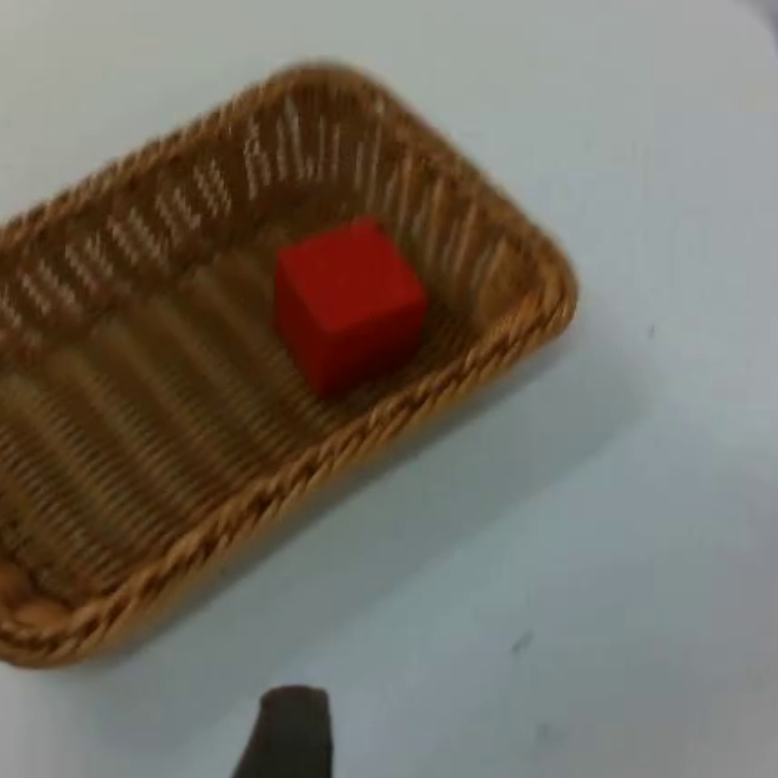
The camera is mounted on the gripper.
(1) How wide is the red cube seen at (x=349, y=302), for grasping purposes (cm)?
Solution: 6.9
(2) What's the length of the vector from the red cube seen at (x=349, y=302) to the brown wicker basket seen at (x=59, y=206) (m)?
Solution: 0.142
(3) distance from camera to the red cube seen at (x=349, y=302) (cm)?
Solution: 46.6
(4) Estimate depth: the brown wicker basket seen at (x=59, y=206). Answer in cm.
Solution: 50.0
